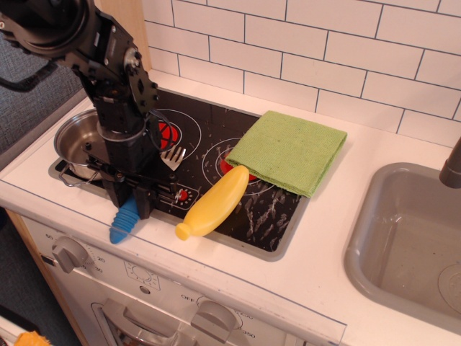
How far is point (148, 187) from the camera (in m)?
0.403
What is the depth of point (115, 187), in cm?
42.2
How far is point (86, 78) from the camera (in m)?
0.340
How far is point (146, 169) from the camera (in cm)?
39.9
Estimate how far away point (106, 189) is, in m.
0.426
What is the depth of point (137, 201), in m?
0.415
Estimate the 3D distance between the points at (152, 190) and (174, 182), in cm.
3.2
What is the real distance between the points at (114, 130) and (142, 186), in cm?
6.4
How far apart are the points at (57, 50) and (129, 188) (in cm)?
21.9
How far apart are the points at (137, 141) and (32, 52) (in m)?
0.118
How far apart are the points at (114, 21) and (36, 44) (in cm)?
6.2
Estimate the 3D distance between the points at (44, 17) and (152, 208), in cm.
25.0
